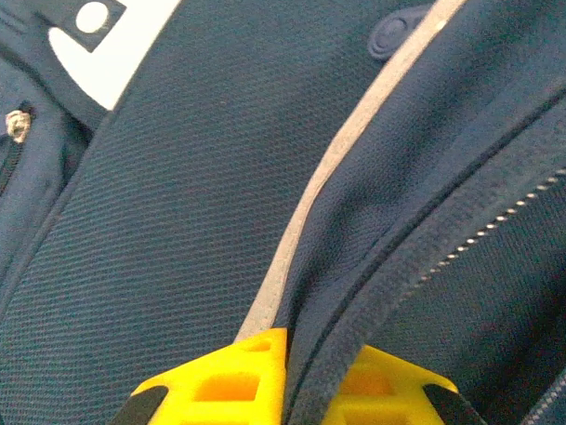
the spot at <222, 394> / the spot at <479, 378> distance (cm) ... 7.8
the spot at <122, 320> depth value (cm) ... 12.0
est. distance the spot at <218, 211> to the spot at <224, 234> (cm) ... 0.8
farther one between the spot at <224, 234> and the spot at <222, 394> ... spot at <224, 234>
